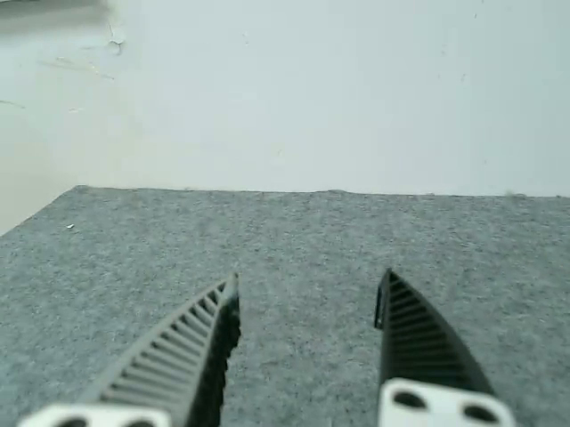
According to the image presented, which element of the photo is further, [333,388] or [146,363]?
[333,388]

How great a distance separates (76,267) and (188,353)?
0.363m

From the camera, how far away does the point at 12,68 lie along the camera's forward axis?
1.587 feet

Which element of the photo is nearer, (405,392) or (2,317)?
(405,392)

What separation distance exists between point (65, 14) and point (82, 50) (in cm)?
3.8

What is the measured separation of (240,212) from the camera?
17.63 inches

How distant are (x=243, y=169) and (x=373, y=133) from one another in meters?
0.158

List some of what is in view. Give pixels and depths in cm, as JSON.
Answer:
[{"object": "pale wall", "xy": [312, 90], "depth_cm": 40.7}]

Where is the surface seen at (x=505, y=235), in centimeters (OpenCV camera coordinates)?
(18.6, 1.7, 33.8)

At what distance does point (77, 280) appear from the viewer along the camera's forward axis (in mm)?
381

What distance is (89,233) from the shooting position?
460 millimetres

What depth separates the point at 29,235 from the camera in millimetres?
479

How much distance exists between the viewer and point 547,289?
281 mm

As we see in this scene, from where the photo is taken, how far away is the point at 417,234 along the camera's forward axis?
1.174ft

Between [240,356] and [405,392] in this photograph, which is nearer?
[405,392]

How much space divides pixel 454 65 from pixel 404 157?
97 mm

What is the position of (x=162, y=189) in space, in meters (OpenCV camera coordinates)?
(-0.160, -0.033, 0.531)

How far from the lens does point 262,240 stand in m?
0.388
